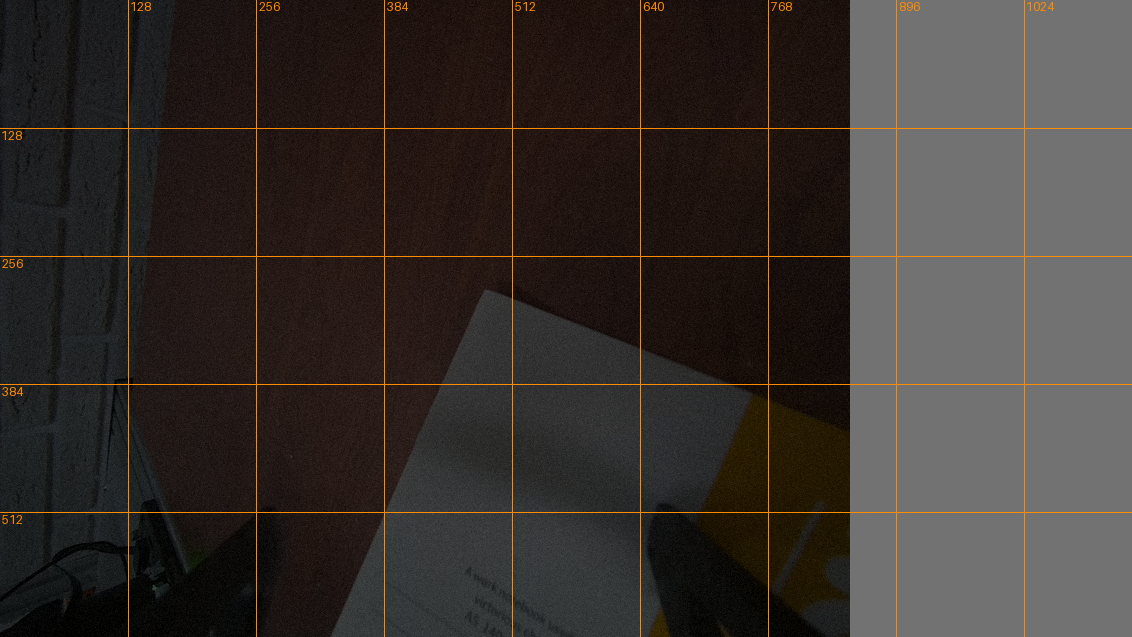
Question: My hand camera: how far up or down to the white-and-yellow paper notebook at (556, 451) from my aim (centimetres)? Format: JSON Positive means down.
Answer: {"down_cm": -0.4}

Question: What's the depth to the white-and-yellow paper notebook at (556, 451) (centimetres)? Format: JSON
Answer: {"result_cm": 11.2}

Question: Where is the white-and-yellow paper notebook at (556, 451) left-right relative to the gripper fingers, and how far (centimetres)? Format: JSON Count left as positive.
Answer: {"left_cm": -2.6}

